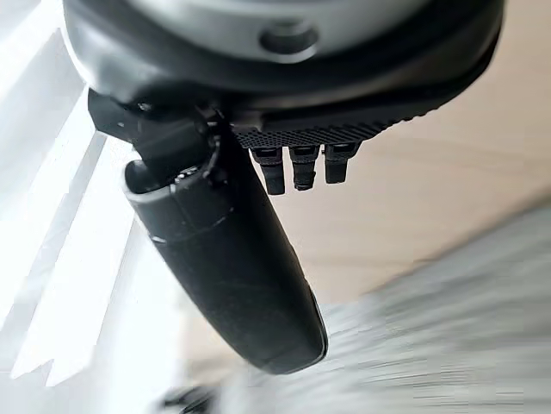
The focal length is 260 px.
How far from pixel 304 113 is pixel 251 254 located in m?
0.035

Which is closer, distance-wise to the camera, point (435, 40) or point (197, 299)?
point (435, 40)

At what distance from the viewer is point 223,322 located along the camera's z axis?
74mm

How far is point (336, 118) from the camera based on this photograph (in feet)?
0.206

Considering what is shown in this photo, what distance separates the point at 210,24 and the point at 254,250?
0.148 feet

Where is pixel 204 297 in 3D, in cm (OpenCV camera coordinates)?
(-1.8, 2.2, 6.9)

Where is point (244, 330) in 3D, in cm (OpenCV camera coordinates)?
(-0.9, 3.4, 7.7)

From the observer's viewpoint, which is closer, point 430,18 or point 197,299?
point 430,18

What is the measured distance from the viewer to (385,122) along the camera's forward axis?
0.067m

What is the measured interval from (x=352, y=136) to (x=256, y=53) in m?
0.042

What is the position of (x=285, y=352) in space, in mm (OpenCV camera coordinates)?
(3, 44, 83)

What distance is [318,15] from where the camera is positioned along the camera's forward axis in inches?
1.69

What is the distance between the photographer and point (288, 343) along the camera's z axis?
8.1 cm

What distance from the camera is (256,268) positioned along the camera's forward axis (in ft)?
0.214

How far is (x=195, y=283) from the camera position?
0.218 feet

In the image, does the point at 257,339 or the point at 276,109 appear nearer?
the point at 276,109

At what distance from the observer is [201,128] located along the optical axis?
0.053 meters

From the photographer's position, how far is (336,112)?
6.1cm

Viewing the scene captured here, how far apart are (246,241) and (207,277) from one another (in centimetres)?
1.4
